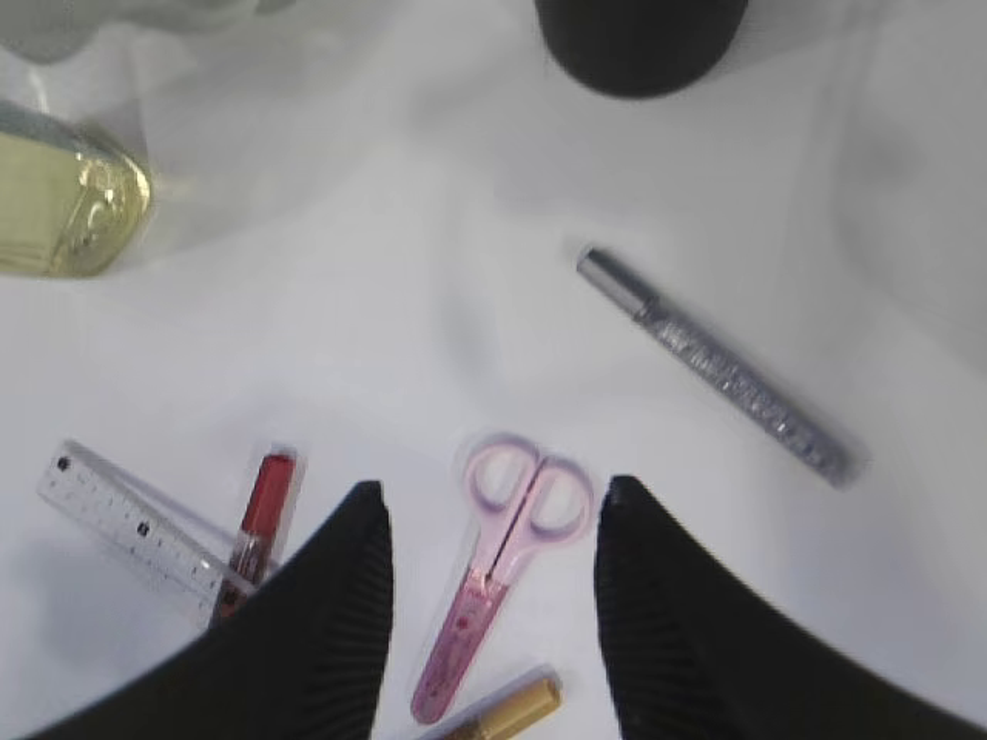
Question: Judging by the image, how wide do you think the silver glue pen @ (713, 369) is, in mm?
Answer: 16 millimeters

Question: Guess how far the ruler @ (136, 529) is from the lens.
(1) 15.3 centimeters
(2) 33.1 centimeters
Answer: (2) 33.1 centimeters

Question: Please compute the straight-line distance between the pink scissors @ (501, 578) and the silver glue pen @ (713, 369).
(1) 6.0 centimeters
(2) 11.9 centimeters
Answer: (2) 11.9 centimeters

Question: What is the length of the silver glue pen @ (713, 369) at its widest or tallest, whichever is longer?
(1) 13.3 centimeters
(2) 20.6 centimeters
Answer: (1) 13.3 centimeters

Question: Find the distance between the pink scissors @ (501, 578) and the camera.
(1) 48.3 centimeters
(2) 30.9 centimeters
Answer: (2) 30.9 centimeters

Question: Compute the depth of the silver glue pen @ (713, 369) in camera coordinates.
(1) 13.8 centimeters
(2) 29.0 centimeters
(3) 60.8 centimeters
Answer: (2) 29.0 centimeters

